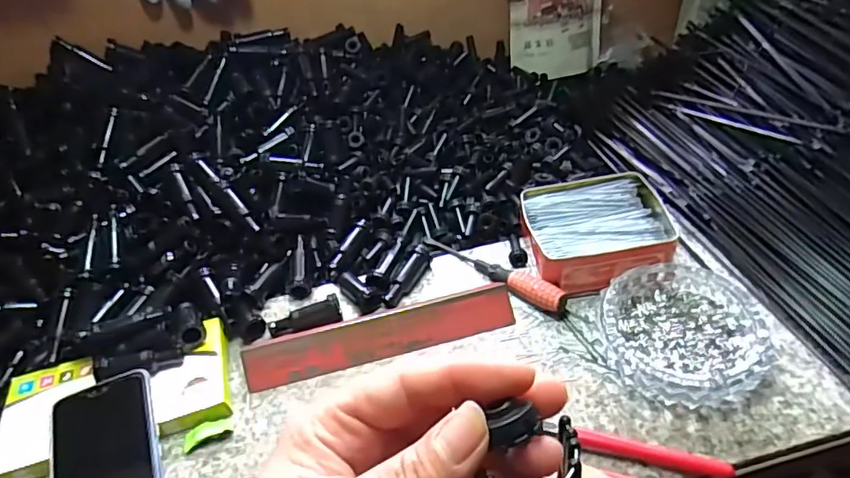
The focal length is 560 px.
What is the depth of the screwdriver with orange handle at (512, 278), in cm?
51.8
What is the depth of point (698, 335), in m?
0.426
